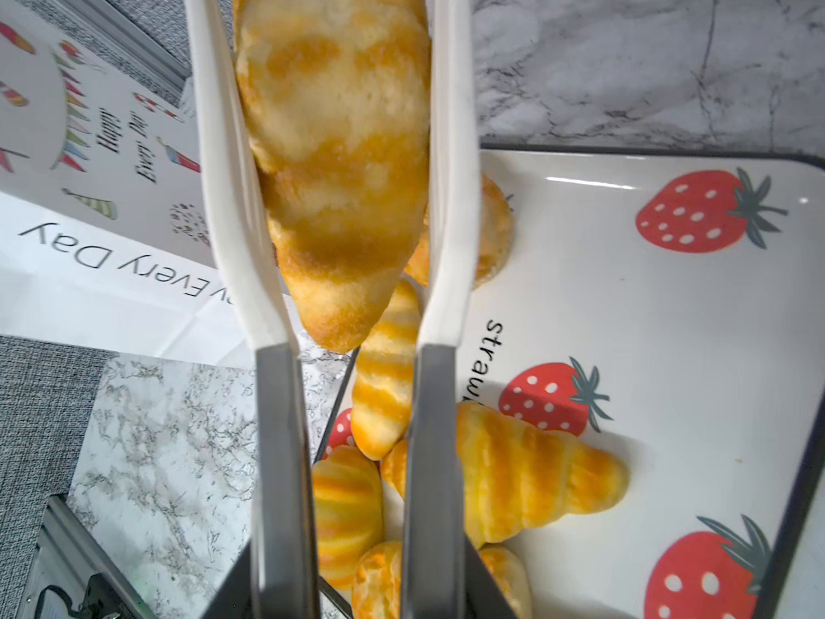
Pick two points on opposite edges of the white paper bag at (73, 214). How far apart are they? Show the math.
True size ≈ 21.7 cm
Edge pixels: (54, 341), (98, 58)
Size in pixels = √((98 - 54)² + (341 - 58)²) = 286 px
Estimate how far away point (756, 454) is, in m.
0.19
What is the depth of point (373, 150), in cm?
10.3
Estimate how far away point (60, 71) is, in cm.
26.4
